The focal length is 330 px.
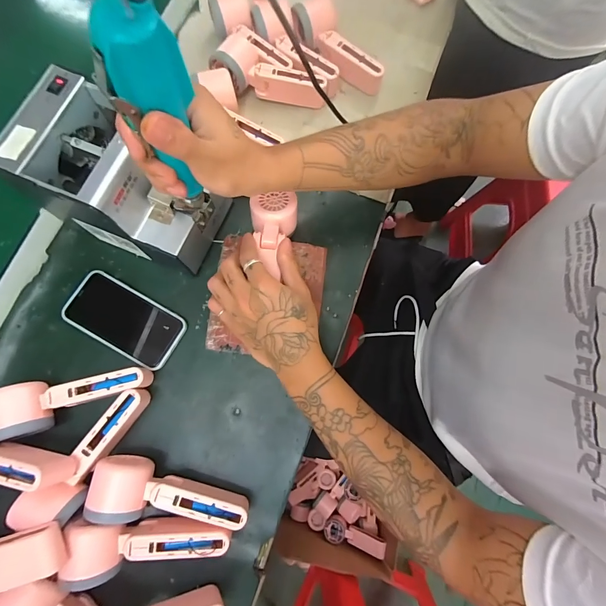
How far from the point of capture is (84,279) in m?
0.421

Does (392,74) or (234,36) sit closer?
(234,36)

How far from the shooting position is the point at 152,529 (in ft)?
1.125

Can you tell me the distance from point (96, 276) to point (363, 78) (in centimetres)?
47.6

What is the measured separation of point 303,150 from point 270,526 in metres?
0.408

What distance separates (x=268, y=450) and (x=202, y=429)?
8.4cm

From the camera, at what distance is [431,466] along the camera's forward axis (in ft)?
1.113

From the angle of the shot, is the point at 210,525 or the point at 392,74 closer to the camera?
the point at 210,525

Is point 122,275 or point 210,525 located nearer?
point 210,525

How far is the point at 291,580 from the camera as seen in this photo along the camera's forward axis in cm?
100.6

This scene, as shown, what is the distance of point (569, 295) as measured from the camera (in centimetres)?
26.4

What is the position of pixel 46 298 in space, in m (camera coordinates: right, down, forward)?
(-0.328, -0.006, 0.417)

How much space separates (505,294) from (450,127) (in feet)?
0.617

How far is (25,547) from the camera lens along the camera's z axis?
11.70 inches

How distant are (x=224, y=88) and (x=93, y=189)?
10.32 inches

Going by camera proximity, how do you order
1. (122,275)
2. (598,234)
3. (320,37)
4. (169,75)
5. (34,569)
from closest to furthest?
(169,75)
(598,234)
(34,569)
(122,275)
(320,37)

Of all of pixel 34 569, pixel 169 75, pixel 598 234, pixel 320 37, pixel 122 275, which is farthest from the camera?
pixel 320 37

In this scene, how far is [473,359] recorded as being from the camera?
0.384 meters

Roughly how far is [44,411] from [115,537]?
0.509ft

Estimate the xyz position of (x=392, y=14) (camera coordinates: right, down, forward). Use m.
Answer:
(0.150, -0.485, 0.548)

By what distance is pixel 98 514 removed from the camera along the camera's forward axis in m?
0.324

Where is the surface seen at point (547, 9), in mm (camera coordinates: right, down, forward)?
(343, -411, 457)

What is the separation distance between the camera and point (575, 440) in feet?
0.784
